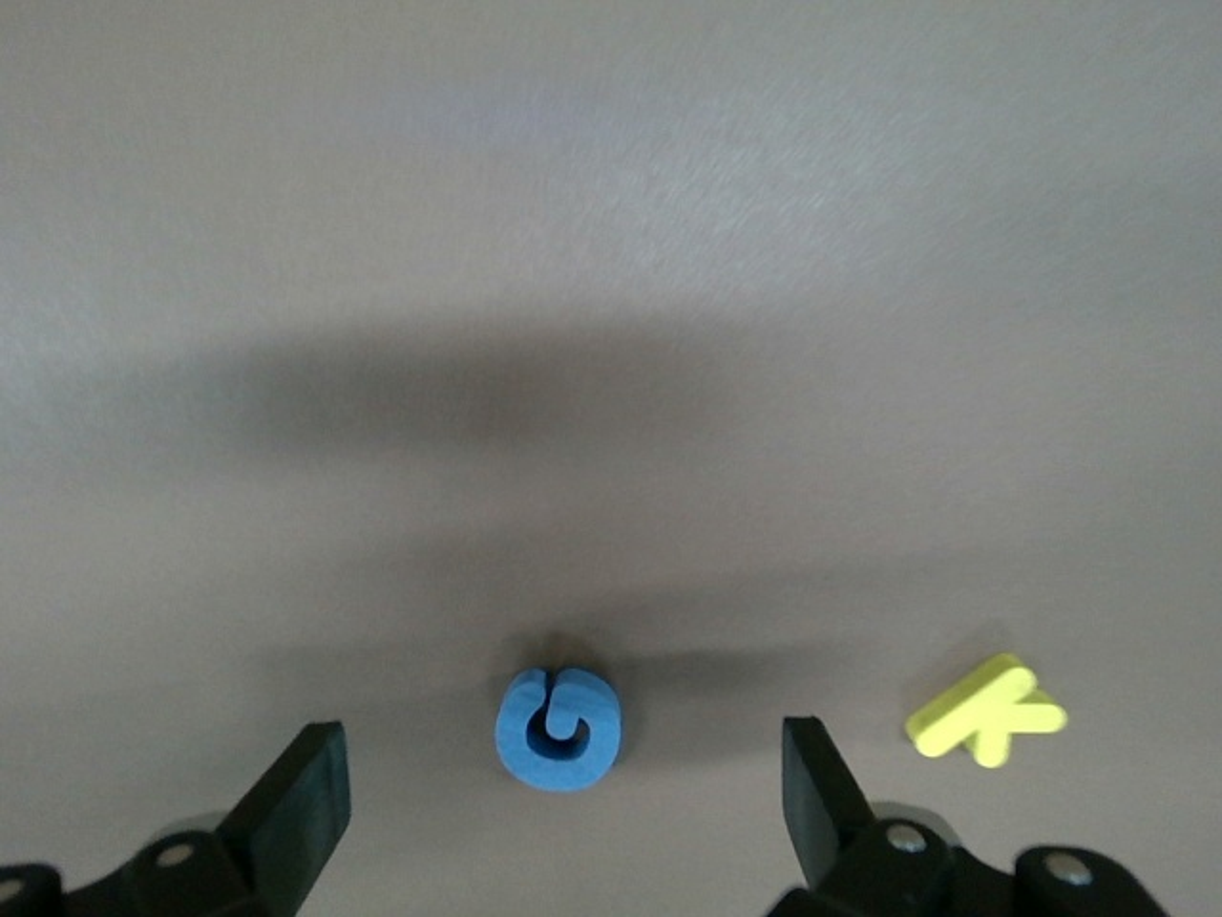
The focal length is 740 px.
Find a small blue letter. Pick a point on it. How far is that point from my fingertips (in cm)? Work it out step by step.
Where the fingertips would meet: pixel (566, 730), depth ≈ 16.4 cm
Small blue letter: pixel (558, 725), depth ≈ 18.3 cm
Forward = object depth − fingertip depth = 18.3 − 16.4 = 1.9 cm
Right of the fingertips ≈ -0.3 cm
Down from the fingertips ≈ 0.6 cm
Total distance = √(forward² + right² + down²) = √(1.9² + (-0.3)² + 0.6²) = 2.0 cm
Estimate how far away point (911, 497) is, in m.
0.178
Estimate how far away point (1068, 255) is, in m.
0.166
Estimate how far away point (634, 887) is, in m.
0.202
